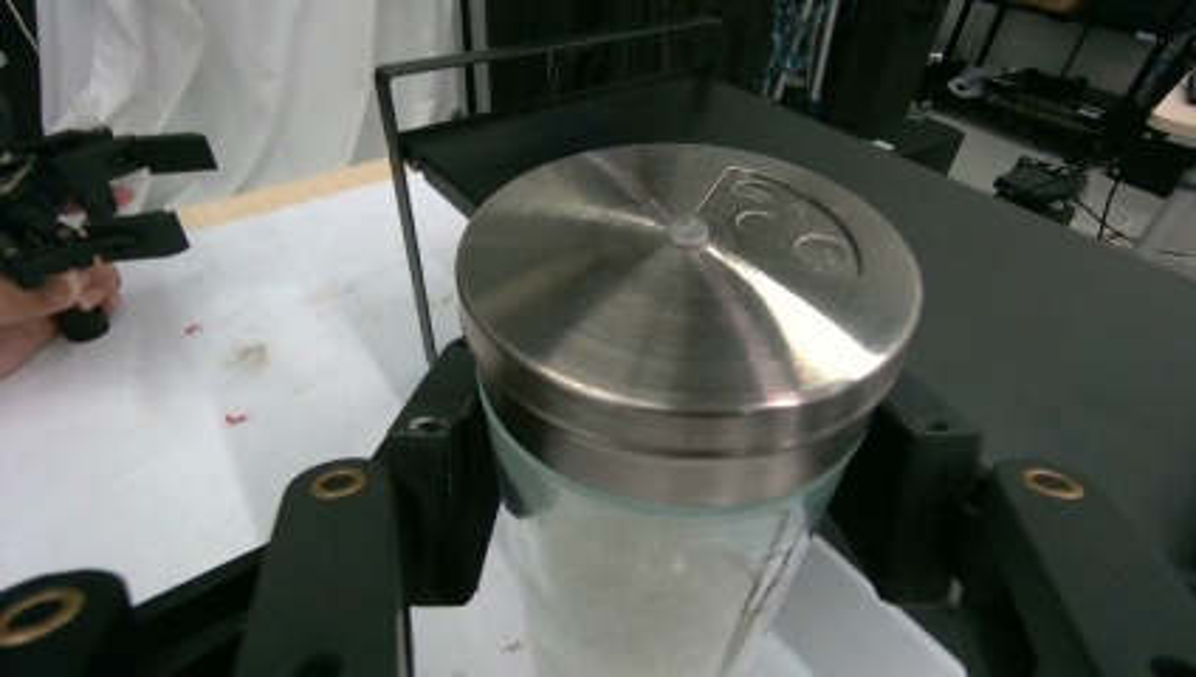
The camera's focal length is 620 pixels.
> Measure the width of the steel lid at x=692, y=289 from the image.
Maybe 4.6 cm.
